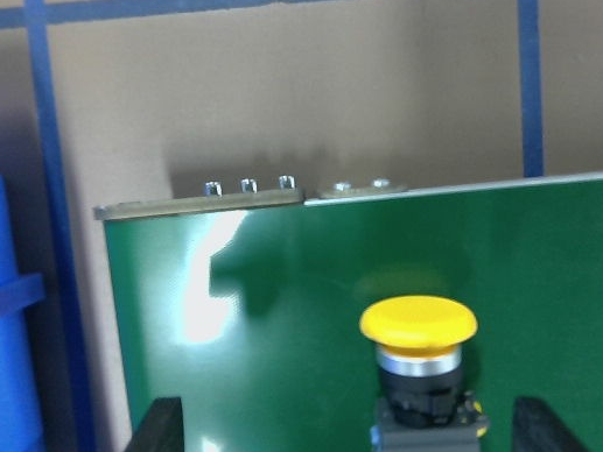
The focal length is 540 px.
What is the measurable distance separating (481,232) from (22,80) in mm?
231

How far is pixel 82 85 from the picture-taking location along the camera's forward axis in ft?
0.887

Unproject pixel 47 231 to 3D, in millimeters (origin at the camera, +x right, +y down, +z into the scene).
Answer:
(-130, 3, 279)

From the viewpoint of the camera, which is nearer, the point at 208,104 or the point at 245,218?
the point at 245,218

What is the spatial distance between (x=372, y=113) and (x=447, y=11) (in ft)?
0.199

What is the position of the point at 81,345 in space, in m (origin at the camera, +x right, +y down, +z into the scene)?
(-0.115, 0.062, 0.286)

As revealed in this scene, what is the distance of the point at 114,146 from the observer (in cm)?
27.3

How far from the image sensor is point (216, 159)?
27.2 centimetres

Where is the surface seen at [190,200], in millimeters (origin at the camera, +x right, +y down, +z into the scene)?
(-42, -10, 205)

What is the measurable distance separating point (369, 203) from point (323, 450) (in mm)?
99

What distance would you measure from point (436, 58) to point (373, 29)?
0.034 meters

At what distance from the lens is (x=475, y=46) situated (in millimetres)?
261

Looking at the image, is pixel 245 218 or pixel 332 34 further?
pixel 332 34

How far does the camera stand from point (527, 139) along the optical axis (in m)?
0.265

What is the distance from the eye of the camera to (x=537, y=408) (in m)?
0.136

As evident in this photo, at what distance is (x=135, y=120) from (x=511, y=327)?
19.8 cm

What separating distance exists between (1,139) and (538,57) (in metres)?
0.270

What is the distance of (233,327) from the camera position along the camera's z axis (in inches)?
8.29

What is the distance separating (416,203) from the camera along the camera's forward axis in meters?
0.202

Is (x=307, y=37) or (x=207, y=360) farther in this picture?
(x=307, y=37)

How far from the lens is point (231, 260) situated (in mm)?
207
